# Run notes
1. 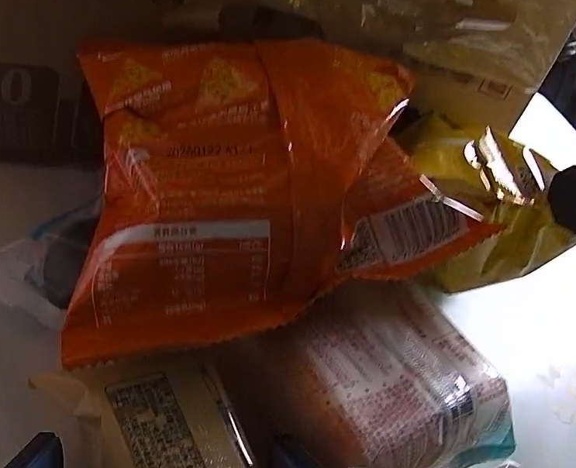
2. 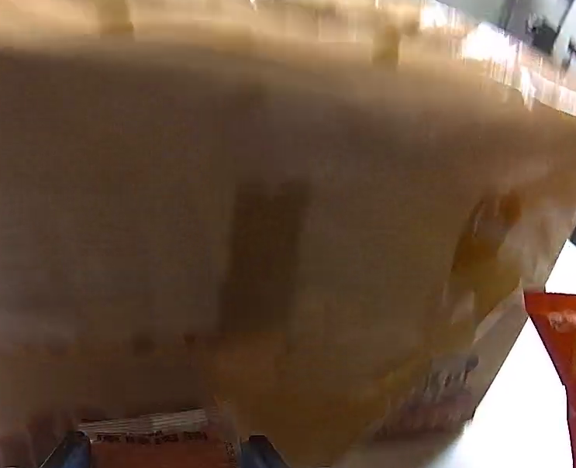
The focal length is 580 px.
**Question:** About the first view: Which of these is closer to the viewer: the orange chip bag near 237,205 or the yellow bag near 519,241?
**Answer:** orange chip bag

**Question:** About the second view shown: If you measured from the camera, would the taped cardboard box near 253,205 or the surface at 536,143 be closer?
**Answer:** taped cardboard box near 253,205

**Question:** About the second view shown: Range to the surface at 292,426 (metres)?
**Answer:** 0.26

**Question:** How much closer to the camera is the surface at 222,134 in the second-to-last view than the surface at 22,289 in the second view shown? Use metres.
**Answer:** 0.03

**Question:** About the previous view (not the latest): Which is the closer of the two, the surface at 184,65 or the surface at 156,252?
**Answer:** surface at 156,252

